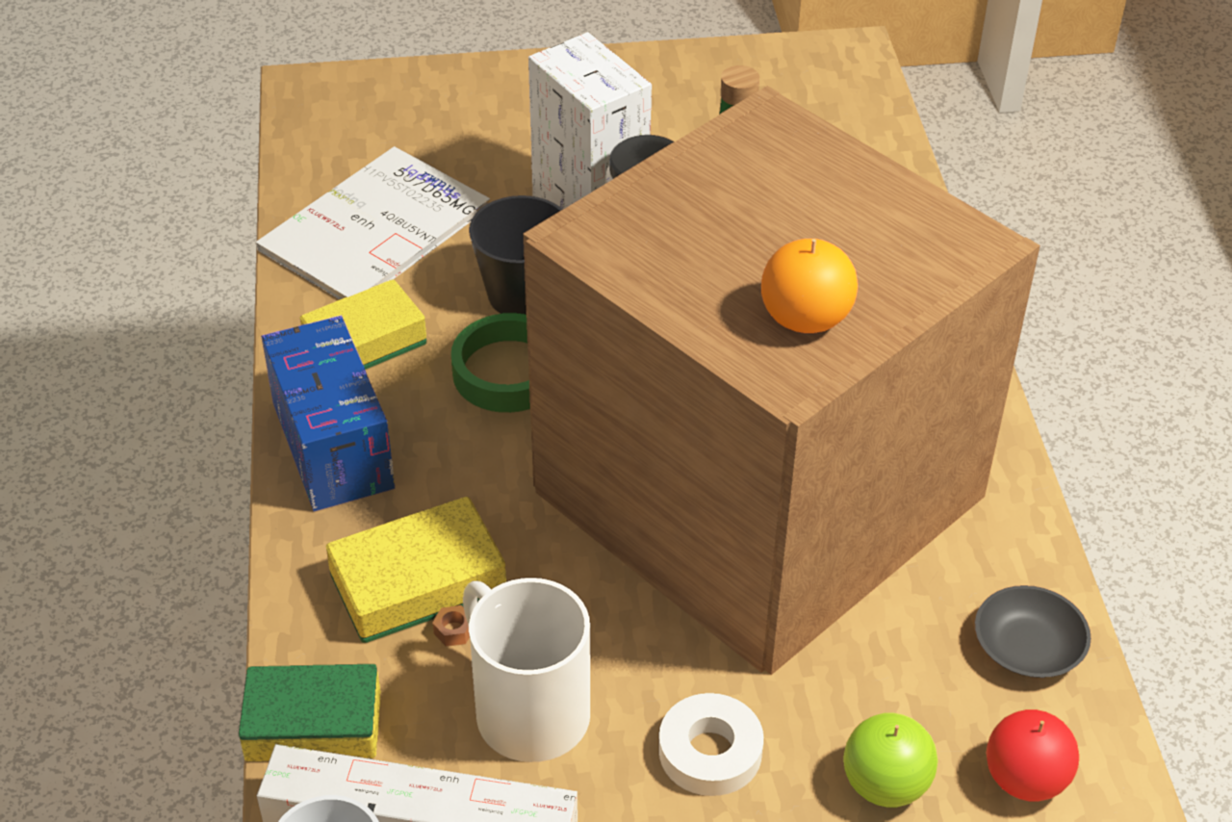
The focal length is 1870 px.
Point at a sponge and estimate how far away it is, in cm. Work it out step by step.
Location: (310, 709)
Opposite edges: (241, 713), (379, 710)
Apparent size = √((379 - 241)² + (713 - 710)²) = 138 px
Physical size ≈ 9.4 cm
Depth = focal length · physical size / apparent size = 1870 · 9.4 / 138 = 127.4 cm
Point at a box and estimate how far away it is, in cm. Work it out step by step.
Location: (328, 413)
Opposite edges: (298, 327), (361, 497)
Apparent size = √((361 - 298)² + (497 - 327)²) = 181 px
Physical size ≈ 14.6 cm
Depth = focal length · physical size / apparent size = 1870 · 14.6 / 181 = 150.8 cm
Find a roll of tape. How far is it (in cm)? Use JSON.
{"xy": [479, 387], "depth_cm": 151.3}
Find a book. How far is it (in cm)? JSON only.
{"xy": [372, 224], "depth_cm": 167.5}
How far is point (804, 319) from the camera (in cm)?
118.7
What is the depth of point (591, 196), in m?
1.313
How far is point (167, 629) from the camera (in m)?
2.250
